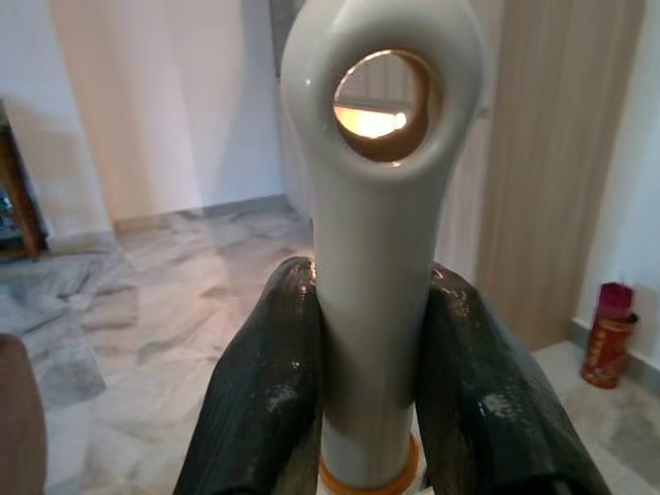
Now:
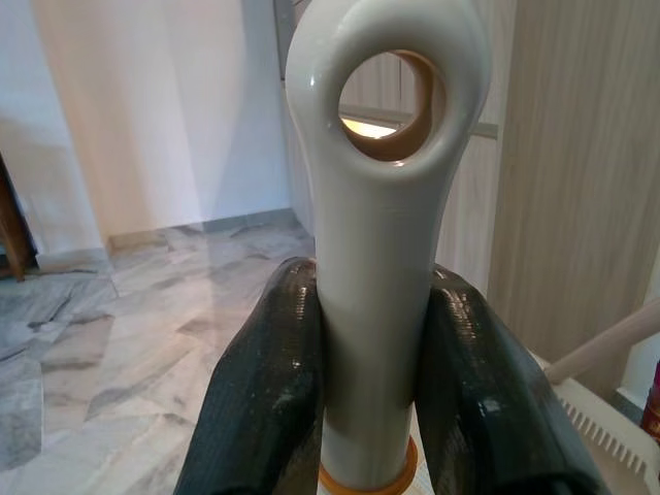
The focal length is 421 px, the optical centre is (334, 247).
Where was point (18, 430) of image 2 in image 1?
[79, 374]
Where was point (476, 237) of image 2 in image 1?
[471, 194]
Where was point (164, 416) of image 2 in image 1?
[207, 358]
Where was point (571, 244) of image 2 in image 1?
[539, 200]
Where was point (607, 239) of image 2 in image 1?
[564, 197]
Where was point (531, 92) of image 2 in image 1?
[511, 85]
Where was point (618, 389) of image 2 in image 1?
[572, 318]
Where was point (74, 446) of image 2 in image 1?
[134, 383]
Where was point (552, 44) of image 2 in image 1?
[525, 51]
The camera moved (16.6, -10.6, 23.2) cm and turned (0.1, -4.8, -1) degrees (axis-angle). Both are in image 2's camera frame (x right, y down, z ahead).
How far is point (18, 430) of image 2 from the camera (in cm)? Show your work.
In image 1: (79, 374)
Lens distortion: small
Corrected for the turn = (79, 374) rotated by (-0.1, 4.8, 1) degrees = (123, 365)
Shift in x = 123 - 18 = 105 px
Pixels from centre = 123 - 334 = -211 px
Depth = (focal length · move right - pixels from centre · move ahead) / shift = (421 · 16.6 - (-211) · 23.2) / 105 = (6988.6 - (-4895.2)) / 105 = 11883.8 / 105 = 113.2 cm
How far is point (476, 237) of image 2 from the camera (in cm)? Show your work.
In image 1: (471, 194)
Lens distortion: small
Corrected for the turn = (471, 194) rotated by (-0.1, 4.8, 1) degrees = (512, 196)
Shift in y = 196 - 237 = -41 px
Pixels from centre = 196 - 247 = -51 px
Depth = (focal length · move down - pixels from centre · move ahead) / shift = (421 · (-10.6) - (-51) · 23.2) / (-41) = (-4462.6 - (-1183.2)) / (-41) = -3279.4 / (-41) = 80.0 cm
